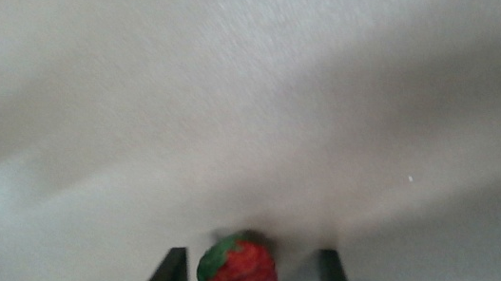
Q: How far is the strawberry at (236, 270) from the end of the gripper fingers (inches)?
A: Around 0.8 inches to the strawberry at (236, 270).
